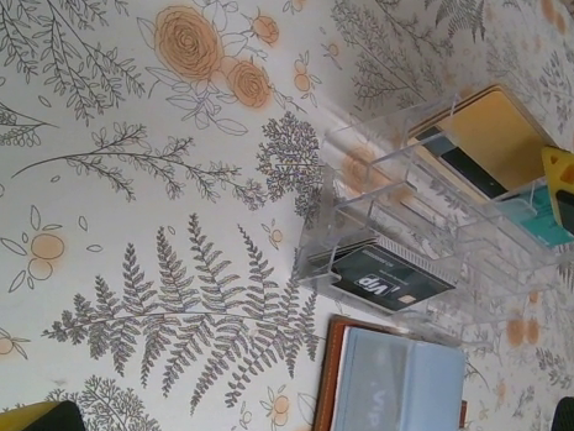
### In this image, is the card holder seen at (393, 408) over 0.2 m away from the camera? (Y/N)
Y

### Identify whichever of the teal card seen at (543, 222) and pixel (121, 401) lies farther from the camera.
the teal card seen at (543, 222)

### Depth estimate for the black card seen at (388, 282), please.
roughly 0.298 m

### Depth to pixel (443, 104), please.
roughly 0.256 m

### Camera-to-pixel (314, 153) range?
roughly 0.315 m

### How far back from the lens is pixel (112, 324)?
roughly 0.222 m

### What is the distance between pixel (112, 324) and the black card seen at (388, 282), measured point to point?
roughly 0.162 m

